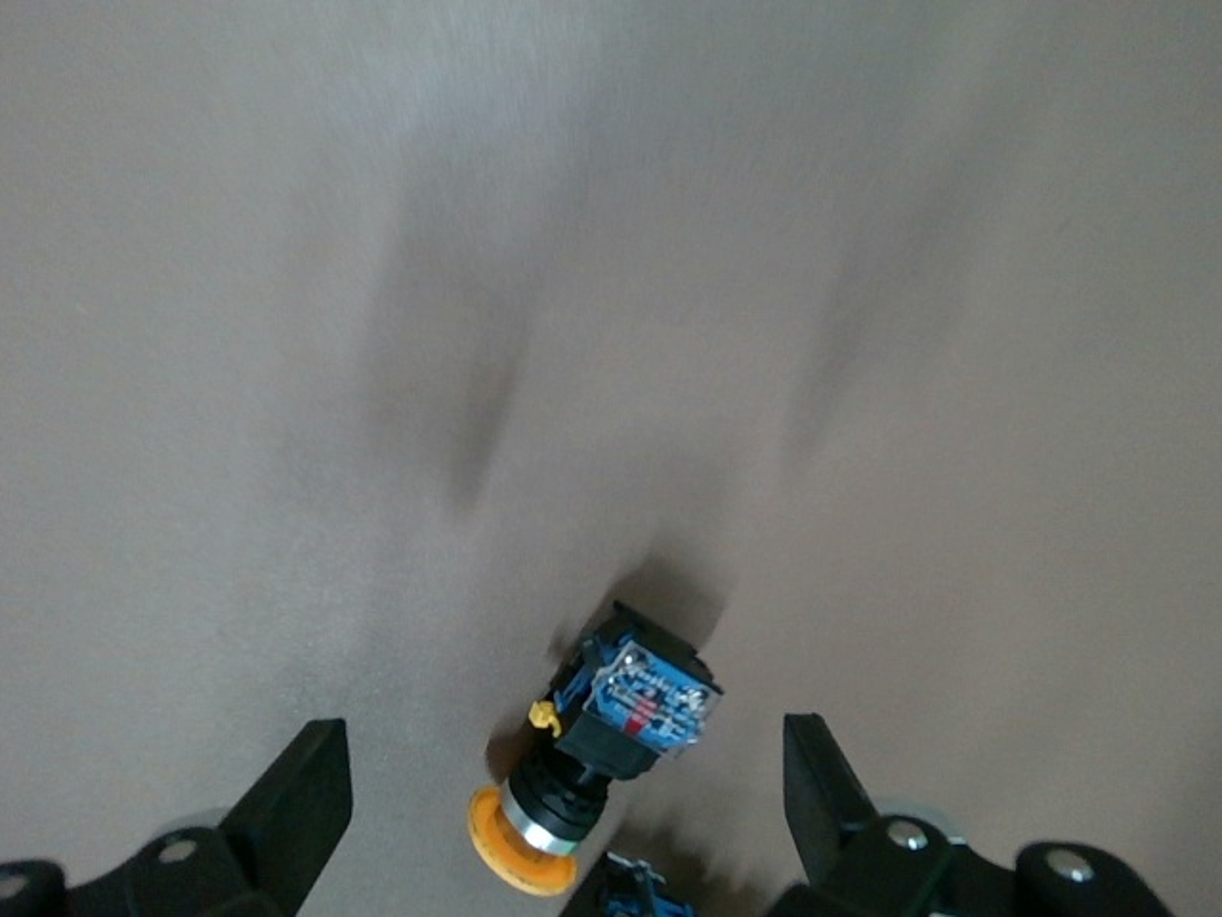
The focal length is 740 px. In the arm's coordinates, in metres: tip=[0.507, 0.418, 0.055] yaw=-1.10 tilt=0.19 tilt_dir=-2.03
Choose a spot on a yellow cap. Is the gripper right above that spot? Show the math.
Yellow cap: pixel (541, 874)
Where the gripper would land: (554, 607)
Offset right in the image ≈ -0.007 m
Offset up in the image ≈ -0.065 m
Image right, in the arm's axes = (cos(yaw), sin(yaw)) = (cos(-1.10), sin(-1.10)) = (0.454, -0.891)
Image up, in the arm's axes = (-sin(yaw), cos(yaw)) = (0.891, 0.454)
Move = offset right × image right + offset up × image up = -0.007 × (0.454, -0.891) + (-0.065) × (0.891, 0.454) = (-0.061, -0.023) m
Target = tip + move = (0.507, 0.418) + (-0.061, -0.023) = (0.446, 0.395) m
Distance to move = √((-0.061)² + (-0.023)²) = 0.065 m
Lined up (within 0.02 m)? 0.065 ≥ 0.02, so no
